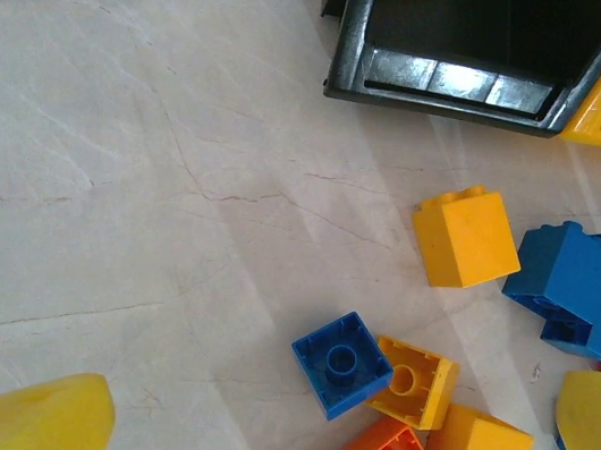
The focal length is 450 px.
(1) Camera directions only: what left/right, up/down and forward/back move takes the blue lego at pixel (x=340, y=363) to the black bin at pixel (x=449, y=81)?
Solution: right by 4.9 centimetres, up by 12.4 centimetres, forward by 0.7 centimetres
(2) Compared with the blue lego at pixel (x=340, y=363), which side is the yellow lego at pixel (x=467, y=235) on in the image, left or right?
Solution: right
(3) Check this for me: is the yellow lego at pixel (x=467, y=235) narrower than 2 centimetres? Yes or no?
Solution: no
